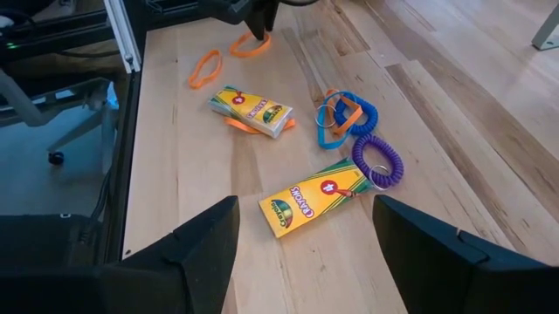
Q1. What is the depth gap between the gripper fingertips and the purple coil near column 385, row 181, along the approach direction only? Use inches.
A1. 5.4 inches

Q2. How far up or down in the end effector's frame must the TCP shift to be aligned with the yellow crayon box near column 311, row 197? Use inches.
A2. 2.6 inches down

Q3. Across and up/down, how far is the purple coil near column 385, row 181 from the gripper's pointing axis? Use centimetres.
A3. 8.0 centimetres right, 5.6 centimetres down

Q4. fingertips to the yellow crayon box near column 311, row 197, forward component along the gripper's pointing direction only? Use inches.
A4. 4.9 inches

